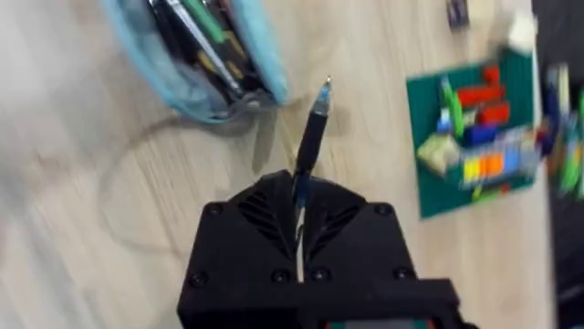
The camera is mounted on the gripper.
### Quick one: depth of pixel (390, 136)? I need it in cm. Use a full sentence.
From where the picture was taken, pixel (390, 136) is about 36.4 cm away.

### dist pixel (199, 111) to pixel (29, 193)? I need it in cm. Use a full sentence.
A string stretched from pixel (199, 111) to pixel (29, 193) would measure 18.4 cm.

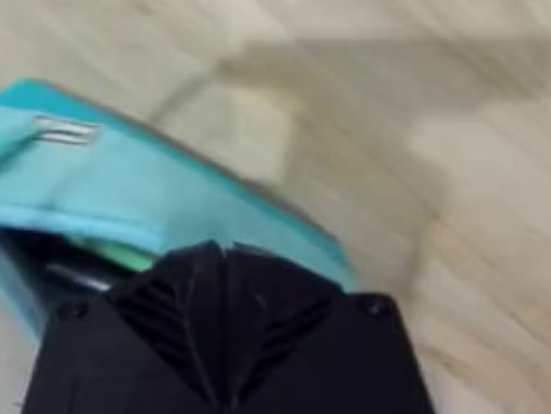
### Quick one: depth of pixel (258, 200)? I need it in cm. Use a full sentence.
From where the picture was taken, pixel (258, 200) is about 32.6 cm away.

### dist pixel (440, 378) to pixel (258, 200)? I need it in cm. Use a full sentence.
A string stretched from pixel (440, 378) to pixel (258, 200) would measure 14.8 cm.

